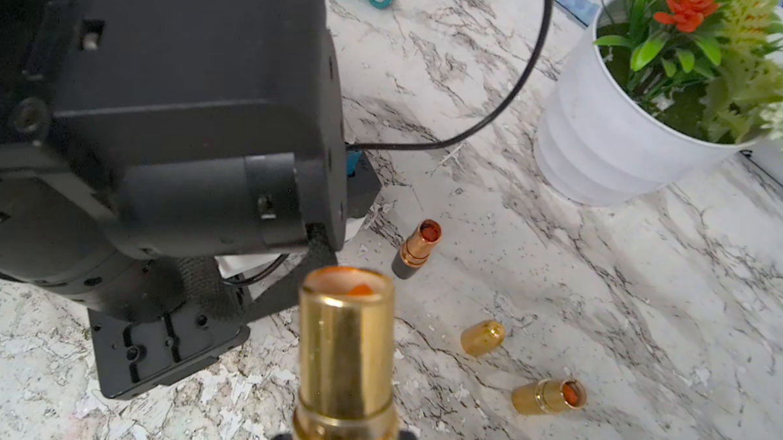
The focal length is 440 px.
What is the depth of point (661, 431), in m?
0.305
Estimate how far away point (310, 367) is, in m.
0.073
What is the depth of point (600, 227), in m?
0.369
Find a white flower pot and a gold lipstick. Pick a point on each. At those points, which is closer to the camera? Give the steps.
White flower pot: at (610, 153), depth ≈ 30.6 cm
Gold lipstick: at (344, 412), depth ≈ 7.2 cm
Compare the depths: 7.2 < 30.6
Closer to the camera: gold lipstick
